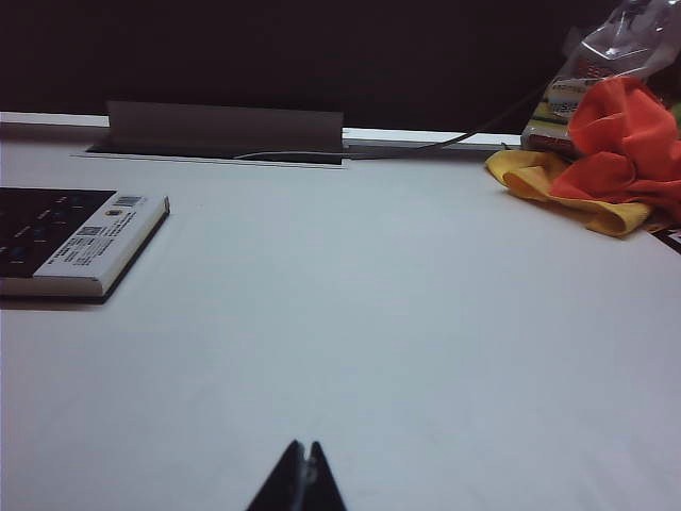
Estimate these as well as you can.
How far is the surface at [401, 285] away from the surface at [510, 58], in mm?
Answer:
Around 491 millimeters.
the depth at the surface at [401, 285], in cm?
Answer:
Looks like 42.5 centimeters.
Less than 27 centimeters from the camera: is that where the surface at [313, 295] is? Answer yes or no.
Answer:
No.
